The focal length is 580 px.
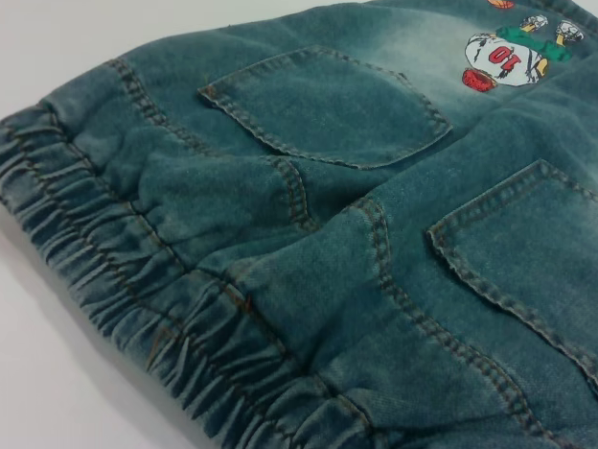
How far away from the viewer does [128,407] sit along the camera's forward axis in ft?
0.685

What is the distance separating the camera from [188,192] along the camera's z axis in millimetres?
264

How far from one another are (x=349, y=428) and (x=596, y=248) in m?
0.179

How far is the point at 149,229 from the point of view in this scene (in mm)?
251

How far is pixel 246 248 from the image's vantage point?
252 mm

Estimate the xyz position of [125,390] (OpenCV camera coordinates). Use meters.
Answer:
(-0.063, 0.060, 0.212)

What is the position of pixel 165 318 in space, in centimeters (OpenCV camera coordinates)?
(-5.1, 3.6, 22.5)

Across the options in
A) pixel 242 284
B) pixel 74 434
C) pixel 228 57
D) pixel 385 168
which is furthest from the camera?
pixel 228 57

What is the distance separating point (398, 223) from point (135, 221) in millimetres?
119

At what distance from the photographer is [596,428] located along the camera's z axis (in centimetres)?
23.2

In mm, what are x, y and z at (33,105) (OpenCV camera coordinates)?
(-128, -58, 282)

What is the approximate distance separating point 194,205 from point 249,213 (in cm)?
2.5

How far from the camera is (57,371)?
0.212 m

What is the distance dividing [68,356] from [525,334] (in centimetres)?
18.9

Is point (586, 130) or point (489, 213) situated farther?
point (586, 130)

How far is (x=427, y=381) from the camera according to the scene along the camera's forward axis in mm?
229

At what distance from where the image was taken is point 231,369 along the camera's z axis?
215 mm

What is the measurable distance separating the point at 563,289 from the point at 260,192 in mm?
151

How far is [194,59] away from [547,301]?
0.744 ft

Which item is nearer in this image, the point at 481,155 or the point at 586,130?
the point at 481,155

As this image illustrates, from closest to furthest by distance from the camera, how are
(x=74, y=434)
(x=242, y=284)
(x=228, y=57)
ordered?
(x=74, y=434) < (x=242, y=284) < (x=228, y=57)

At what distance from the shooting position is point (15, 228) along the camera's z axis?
0.812 ft

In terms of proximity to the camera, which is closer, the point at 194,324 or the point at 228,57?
the point at 194,324
